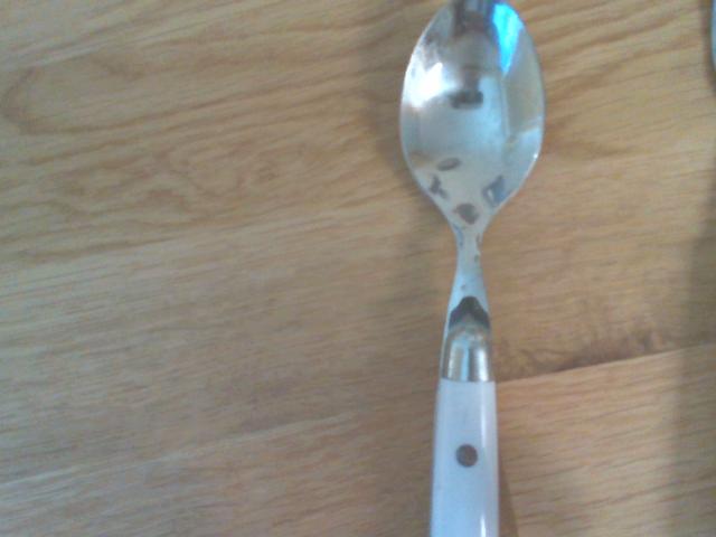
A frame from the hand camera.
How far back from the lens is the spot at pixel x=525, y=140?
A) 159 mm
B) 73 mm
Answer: A
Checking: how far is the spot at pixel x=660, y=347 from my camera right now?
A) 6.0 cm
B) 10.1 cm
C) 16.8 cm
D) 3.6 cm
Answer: C
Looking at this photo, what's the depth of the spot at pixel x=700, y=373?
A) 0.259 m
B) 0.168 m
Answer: B
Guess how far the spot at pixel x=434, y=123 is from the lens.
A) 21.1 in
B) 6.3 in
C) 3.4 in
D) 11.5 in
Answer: B
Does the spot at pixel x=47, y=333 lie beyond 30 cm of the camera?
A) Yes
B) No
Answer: B
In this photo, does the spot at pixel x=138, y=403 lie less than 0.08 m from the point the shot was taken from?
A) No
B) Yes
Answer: A
